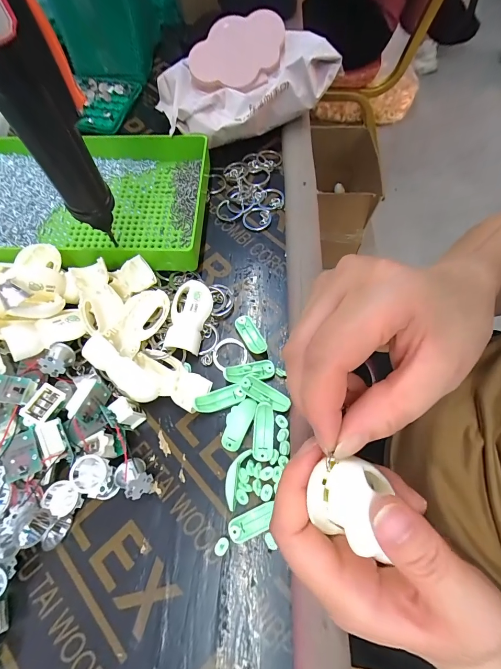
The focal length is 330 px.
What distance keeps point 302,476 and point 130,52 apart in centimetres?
52.7

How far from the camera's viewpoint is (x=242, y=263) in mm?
318

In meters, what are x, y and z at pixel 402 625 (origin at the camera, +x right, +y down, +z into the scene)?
(0.058, 0.110, 0.124)

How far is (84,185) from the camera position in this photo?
22.8cm

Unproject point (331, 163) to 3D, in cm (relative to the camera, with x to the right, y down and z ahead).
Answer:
(29.6, -62.8, 119.8)

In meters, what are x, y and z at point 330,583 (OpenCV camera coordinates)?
(0.032, 0.099, 0.129)

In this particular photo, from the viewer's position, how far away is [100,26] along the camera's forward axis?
15.20 inches

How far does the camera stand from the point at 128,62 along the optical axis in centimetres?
42.0

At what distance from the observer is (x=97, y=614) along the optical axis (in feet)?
0.693

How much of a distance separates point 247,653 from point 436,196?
143.8cm

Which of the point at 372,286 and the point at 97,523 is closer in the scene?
the point at 372,286

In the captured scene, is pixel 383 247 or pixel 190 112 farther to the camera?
pixel 383 247

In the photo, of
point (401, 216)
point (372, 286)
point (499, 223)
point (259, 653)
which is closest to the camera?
point (372, 286)

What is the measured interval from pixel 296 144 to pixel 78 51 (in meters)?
0.309

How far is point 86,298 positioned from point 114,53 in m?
0.353

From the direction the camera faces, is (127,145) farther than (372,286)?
Yes

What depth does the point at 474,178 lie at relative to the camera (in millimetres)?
1246

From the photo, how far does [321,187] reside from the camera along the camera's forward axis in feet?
4.455

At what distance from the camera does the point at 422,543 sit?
4.63 inches

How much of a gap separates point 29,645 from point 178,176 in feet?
1.300

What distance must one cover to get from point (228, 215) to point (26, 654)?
0.371 m

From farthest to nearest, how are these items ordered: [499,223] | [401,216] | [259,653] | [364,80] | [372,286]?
[401,216], [364,80], [499,223], [259,653], [372,286]

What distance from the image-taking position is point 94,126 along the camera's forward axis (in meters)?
0.390
